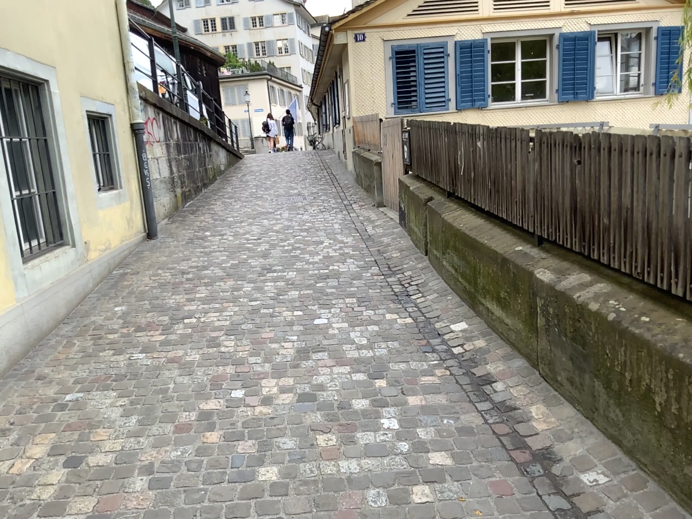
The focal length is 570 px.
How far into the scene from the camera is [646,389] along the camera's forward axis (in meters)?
2.11

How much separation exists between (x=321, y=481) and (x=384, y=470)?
26cm

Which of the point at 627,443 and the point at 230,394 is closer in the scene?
the point at 627,443

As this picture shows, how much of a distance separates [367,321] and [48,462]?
7.17 ft

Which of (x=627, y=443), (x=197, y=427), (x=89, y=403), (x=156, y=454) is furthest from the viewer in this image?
(x=89, y=403)

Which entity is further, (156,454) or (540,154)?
(540,154)

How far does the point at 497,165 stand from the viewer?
3693 millimetres

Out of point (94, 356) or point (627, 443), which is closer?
point (627, 443)

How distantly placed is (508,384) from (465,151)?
203cm

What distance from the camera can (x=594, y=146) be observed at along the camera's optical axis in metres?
2.54

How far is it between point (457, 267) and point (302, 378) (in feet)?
5.47

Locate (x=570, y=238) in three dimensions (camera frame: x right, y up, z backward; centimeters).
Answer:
(113, 11, -281)

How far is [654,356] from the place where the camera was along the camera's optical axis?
2.05m

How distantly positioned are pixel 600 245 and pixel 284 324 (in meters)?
2.22

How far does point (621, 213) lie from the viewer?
241 centimetres

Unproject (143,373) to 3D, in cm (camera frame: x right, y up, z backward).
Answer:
(-115, -66, -335)

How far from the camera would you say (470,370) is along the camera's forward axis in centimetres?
320

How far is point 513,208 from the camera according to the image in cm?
347

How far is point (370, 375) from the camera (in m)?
3.23

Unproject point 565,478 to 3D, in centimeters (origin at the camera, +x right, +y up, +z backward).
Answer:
(89, -86, -226)

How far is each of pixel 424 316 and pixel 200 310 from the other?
1.72 meters

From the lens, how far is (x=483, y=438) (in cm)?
257

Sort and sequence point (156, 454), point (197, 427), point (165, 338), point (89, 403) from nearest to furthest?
point (156, 454)
point (197, 427)
point (89, 403)
point (165, 338)
